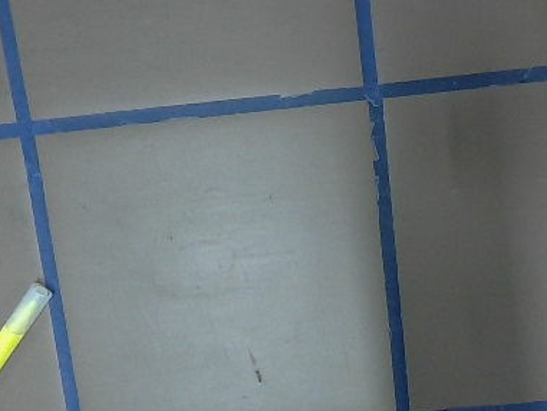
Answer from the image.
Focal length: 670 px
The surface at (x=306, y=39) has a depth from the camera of 44.9 cm.
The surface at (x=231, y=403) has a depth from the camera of 49.5 cm.
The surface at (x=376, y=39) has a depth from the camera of 44.4 cm.
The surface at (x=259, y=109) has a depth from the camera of 45.9 cm.
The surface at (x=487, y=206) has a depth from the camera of 45.4 cm.
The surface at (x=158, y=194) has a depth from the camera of 47.6 cm.
